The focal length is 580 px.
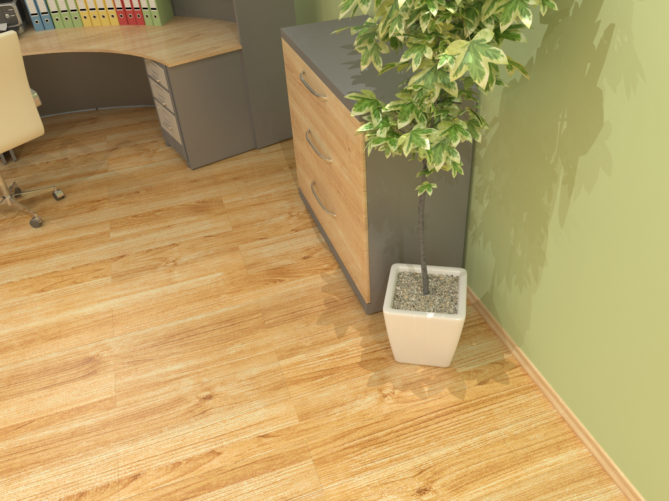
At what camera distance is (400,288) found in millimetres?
2277

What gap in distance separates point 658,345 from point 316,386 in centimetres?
122

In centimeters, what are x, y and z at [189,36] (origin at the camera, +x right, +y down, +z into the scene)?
(-94, -140, 377)

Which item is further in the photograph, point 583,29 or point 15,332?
point 15,332

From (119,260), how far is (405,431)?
5.86 ft

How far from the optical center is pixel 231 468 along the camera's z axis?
6.63 feet

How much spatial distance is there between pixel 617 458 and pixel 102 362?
6.55 ft

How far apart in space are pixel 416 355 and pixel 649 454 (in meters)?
0.86

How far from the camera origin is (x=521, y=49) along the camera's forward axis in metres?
1.84

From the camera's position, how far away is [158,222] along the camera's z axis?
3.31 metres

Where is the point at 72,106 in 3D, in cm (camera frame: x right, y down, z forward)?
(-212, -117, 469)

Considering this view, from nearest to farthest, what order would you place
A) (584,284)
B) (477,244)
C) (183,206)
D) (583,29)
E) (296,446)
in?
1. (583,29)
2. (584,284)
3. (296,446)
4. (477,244)
5. (183,206)

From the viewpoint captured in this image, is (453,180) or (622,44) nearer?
(622,44)

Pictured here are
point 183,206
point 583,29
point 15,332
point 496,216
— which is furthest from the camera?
point 183,206

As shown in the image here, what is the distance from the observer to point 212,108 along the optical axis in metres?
3.66

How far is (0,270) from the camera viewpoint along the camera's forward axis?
304 cm

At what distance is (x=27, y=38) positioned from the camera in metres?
3.97

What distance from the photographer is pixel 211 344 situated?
8.24 ft

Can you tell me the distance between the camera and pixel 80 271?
9.82 ft

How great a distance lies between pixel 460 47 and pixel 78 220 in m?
2.70

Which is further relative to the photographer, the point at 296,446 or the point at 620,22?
the point at 296,446

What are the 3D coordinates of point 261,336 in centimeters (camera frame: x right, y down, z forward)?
(-32, 37, 253)

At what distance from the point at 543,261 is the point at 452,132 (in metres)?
0.65
